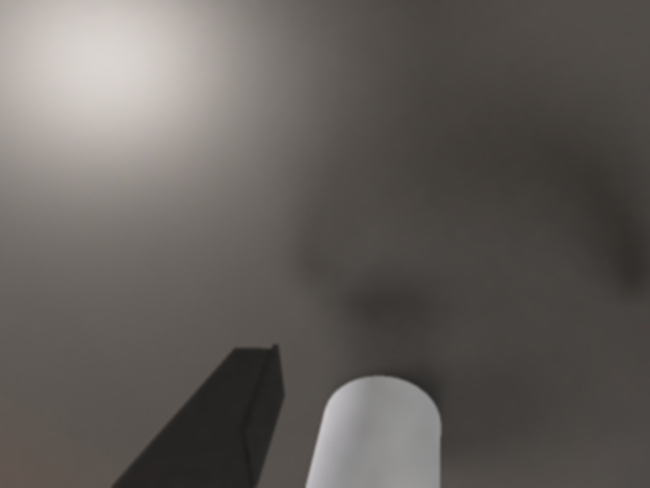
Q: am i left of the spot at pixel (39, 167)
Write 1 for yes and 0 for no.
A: 0
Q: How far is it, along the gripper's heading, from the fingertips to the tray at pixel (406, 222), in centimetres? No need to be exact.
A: It's 2 cm.
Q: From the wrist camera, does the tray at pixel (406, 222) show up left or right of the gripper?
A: It's left for the tray at pixel (406, 222).
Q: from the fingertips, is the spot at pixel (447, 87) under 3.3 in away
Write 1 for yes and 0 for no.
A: 1
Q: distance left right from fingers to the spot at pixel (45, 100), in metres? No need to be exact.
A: Approximately 0.09 m left.
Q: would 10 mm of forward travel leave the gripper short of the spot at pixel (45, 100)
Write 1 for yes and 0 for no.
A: 1
